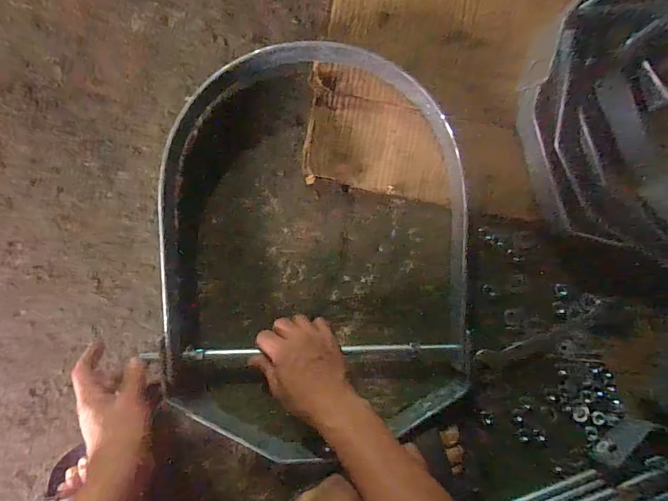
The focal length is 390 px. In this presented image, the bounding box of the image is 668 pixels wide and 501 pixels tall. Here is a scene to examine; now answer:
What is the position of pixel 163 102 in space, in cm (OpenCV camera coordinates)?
(-22.1, -19.2, 50.0)

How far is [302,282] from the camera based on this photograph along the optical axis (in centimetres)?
52.4

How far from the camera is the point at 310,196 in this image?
517 millimetres

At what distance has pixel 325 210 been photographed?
0.522 m

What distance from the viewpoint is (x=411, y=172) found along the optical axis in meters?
0.518

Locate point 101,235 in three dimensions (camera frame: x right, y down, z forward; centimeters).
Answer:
(-30.2, -1.9, 49.7)

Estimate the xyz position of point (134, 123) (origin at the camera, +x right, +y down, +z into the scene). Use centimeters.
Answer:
(-26.0, -16.5, 50.1)

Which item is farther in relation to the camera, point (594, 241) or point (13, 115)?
point (594, 241)

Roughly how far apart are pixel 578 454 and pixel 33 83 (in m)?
0.906

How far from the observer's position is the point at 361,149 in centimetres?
51.5

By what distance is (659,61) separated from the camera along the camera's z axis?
50.6 cm

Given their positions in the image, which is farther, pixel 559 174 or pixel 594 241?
pixel 594 241

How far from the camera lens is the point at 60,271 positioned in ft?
1.628

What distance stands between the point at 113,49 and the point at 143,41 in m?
0.040

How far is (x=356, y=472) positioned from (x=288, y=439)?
0.158m

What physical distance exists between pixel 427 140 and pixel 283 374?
35.0 cm

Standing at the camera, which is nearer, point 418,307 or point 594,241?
point 418,307

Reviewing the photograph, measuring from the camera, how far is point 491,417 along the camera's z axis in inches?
21.68

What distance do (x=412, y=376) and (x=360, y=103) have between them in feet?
1.220

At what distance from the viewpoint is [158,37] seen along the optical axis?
50.3 centimetres

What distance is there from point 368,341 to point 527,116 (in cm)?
35.3
